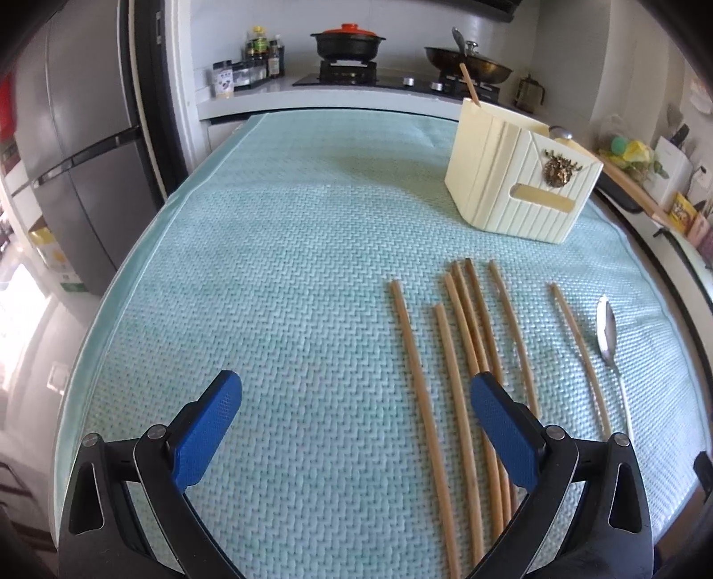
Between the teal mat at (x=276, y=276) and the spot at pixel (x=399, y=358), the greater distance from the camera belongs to the teal mat at (x=276, y=276).
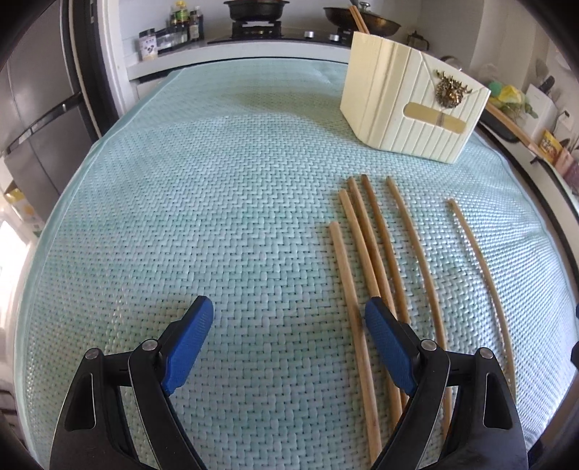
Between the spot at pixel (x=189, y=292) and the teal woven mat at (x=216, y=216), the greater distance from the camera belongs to the teal woven mat at (x=216, y=216).
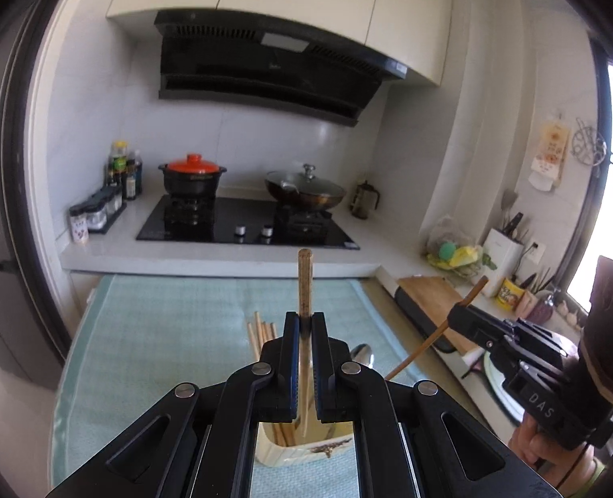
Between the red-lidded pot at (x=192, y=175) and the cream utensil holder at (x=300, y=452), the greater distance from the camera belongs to the red-lidded pot.
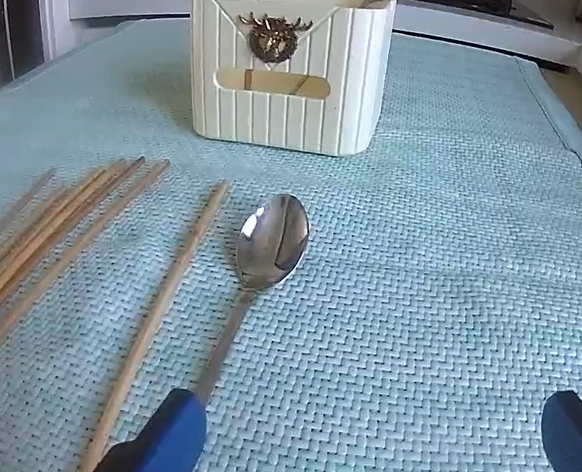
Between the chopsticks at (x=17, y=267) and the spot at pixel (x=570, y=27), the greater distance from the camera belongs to the spot at pixel (x=570, y=27).
